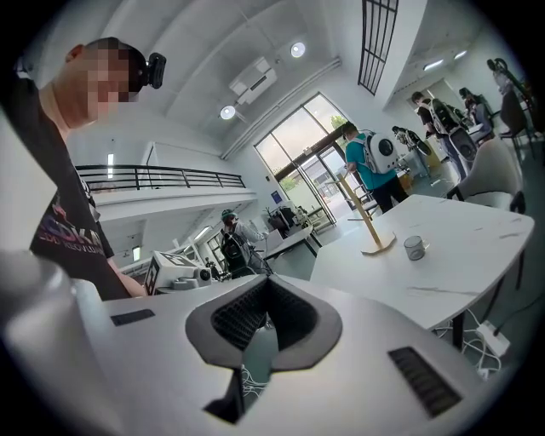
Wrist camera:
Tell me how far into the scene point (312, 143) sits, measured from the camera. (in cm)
415.0 centimeters
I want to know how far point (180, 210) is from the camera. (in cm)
258.8 centimeters
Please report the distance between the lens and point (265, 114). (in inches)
155.7 inches
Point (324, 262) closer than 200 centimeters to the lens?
Yes
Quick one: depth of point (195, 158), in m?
3.780 meters
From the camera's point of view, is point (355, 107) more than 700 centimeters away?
No
